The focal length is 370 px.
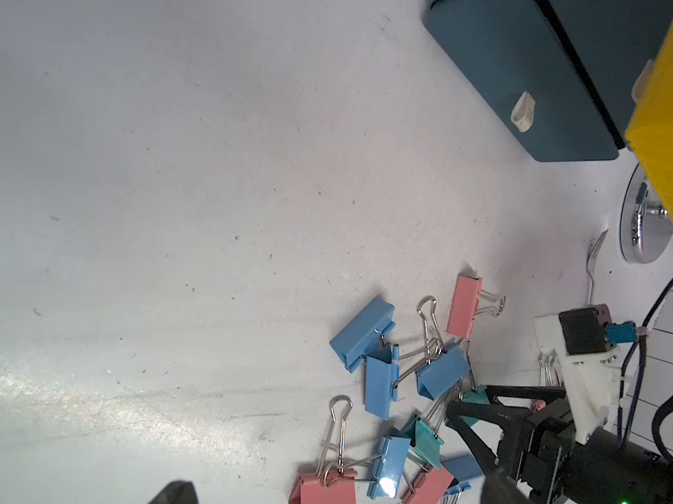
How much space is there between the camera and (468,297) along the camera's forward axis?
1.094 feet

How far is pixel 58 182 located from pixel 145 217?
0.124 ft

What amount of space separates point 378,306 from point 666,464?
8.17 inches

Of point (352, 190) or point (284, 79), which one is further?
point (352, 190)

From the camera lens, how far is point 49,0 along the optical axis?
15.9 cm

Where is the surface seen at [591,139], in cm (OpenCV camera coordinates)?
(20.0, -8.2, 30.9)

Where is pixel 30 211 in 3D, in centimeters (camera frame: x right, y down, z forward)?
(-13.4, -1.6, 16.3)

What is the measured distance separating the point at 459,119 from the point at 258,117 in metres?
0.17

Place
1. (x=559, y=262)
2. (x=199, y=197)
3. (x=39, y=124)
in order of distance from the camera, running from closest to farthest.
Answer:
(x=39, y=124), (x=199, y=197), (x=559, y=262)

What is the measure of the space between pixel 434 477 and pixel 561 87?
0.32 meters

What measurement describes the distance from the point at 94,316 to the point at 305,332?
0.412ft

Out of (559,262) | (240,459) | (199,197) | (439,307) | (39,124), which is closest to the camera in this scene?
(39,124)

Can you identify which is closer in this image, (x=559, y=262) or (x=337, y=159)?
(x=337, y=159)

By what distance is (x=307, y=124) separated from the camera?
0.23m

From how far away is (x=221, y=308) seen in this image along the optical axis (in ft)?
0.72

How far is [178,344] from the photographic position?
207 millimetres

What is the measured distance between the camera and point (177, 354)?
20.7 centimetres

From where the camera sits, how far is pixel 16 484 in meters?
0.17

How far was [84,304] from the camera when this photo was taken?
178 millimetres

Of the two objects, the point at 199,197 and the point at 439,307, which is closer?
the point at 199,197

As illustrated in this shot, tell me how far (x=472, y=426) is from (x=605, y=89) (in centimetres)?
28.0

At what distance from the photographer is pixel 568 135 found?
315 mm

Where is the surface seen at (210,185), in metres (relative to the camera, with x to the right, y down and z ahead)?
(-0.069, -0.033, 0.206)
